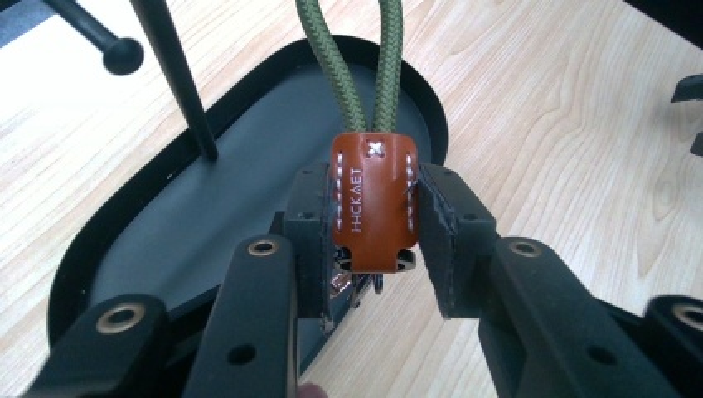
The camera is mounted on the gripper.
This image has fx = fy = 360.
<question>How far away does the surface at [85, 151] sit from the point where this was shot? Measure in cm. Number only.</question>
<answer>24.8</answer>
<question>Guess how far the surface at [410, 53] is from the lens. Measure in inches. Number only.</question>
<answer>12.7</answer>
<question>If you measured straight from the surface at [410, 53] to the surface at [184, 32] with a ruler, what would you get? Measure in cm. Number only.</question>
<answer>19.1</answer>
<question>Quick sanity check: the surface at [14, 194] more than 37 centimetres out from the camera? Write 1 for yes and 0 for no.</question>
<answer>0</answer>
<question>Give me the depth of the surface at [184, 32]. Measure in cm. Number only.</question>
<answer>29.2</answer>
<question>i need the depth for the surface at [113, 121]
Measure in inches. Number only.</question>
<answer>10.2</answer>
